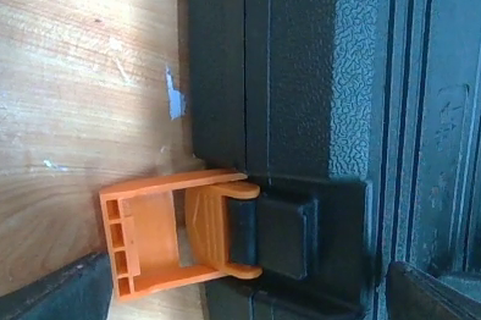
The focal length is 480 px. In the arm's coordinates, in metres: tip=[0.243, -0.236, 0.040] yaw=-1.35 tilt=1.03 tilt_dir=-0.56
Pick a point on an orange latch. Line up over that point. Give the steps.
Orange latch: at (137, 208)
Spot straight below the gripper: (223, 262)
Offset right in the picture ≈ -0.020 m
Offset up in the picture ≈ 0.018 m
Picture right, in the arm's axes = (cos(yaw), sin(yaw)) = (cos(-1.35), sin(-1.35)) = (0.219, -0.976)
Picture up, in the arm's axes = (-sin(yaw), cos(yaw)) = (0.976, 0.219)
Move = offset right × picture right + offset up × picture up = -0.020 × (0.219, -0.976) + 0.018 × (0.976, 0.219) = (0.013, 0.023) m
New position = tip + move = (0.243, -0.236) + (0.013, 0.023) = (0.256, -0.213) m
Length of the move = √(0.013² + 0.023²) = 0.026 m
Lined up already (within 0.02 m)? 0.026 ≥ 0.02, so no
